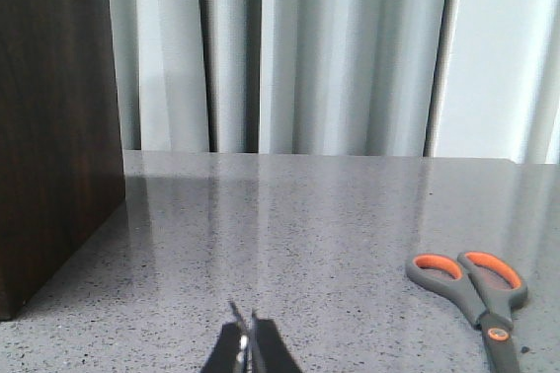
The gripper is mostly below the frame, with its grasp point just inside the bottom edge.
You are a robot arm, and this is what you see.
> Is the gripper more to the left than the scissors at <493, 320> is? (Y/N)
Y
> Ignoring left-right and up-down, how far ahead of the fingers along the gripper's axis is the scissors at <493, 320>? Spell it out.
sixteen centimetres
